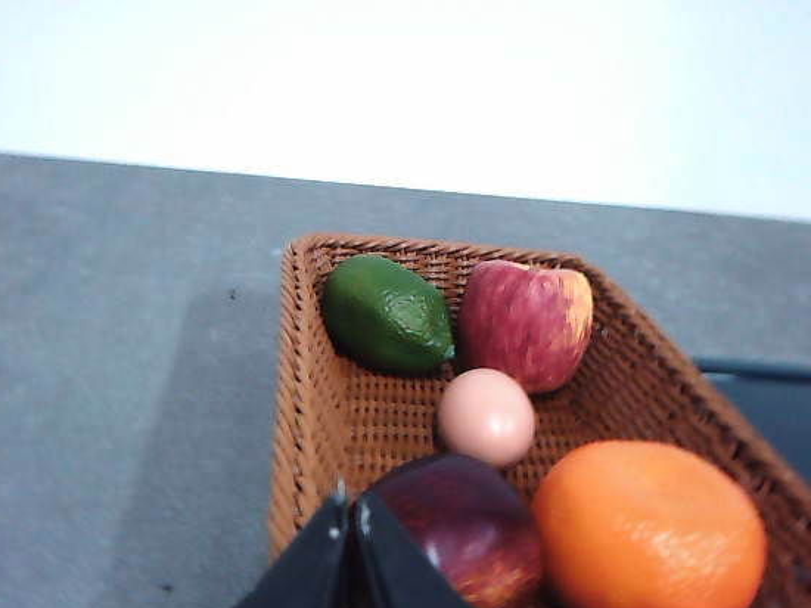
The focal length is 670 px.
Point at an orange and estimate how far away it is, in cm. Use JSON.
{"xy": [655, 542], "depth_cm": 21.1}
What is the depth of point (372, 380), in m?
0.37
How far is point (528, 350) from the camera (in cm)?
34.2
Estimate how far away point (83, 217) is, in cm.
55.6
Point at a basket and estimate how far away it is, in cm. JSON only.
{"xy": [350, 421], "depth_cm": 33.9}
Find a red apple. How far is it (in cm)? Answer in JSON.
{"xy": [524, 323], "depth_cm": 33.9}
